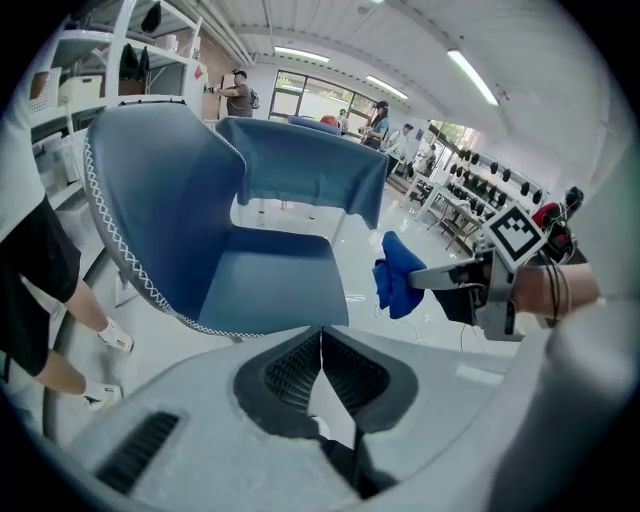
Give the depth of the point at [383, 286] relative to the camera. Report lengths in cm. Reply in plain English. 22.9 centimeters from the camera.
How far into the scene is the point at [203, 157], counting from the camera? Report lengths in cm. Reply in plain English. 27.3 centimeters or so.
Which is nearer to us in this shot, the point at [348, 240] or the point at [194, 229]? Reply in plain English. The point at [194, 229] is nearer the lens.
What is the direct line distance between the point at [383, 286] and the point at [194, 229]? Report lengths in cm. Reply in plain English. I get 39.5 centimeters.
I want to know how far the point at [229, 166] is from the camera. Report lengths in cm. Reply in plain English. 37.0 centimeters from the camera.
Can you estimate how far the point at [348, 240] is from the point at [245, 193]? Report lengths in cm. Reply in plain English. 108.6 centimeters or so.
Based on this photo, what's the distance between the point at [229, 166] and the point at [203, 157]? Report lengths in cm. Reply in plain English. Somewhere around 10.1 centimeters.
